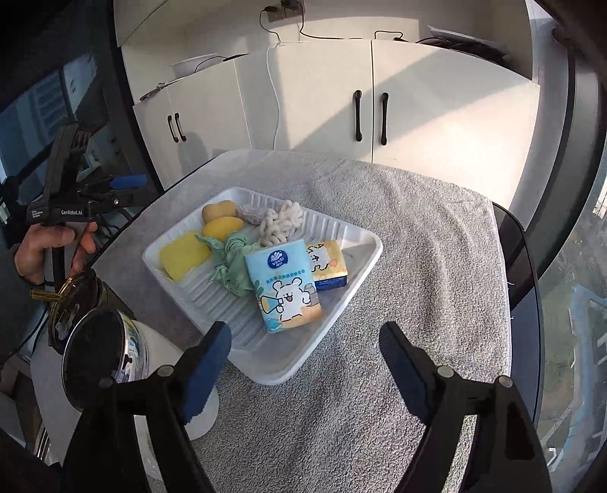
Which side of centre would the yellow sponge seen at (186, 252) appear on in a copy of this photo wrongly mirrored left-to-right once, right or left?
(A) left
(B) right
B

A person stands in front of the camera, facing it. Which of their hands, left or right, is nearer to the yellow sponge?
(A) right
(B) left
A

